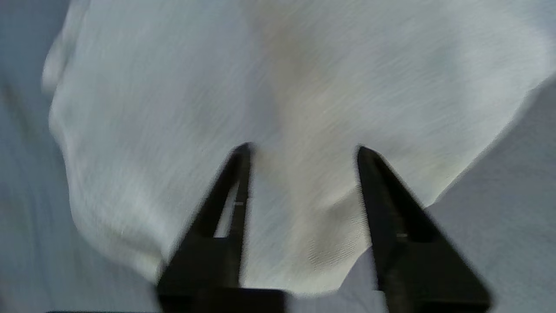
Q: which of pixel (96, 284) and pixel (44, 48) does the camera see from farther away
A: Pixel (96, 284).
Q: which of pixel (173, 148) and pixel (53, 180) does the camera see from farther away
A: Pixel (53, 180).
Q: What's the range from the camera to pixel (28, 116)? Answer in m.
A: 0.179 m.
Q: Depth to pixel (66, 75), please. Answer in m.
A: 0.167 m.
Q: Estimate how far from the lens pixel (179, 206) is. Answer in m.
A: 0.163 m.
Q: Can you estimate how far pixel (96, 284) is from pixel (44, 48)? Answer in m.
A: 0.169 m.
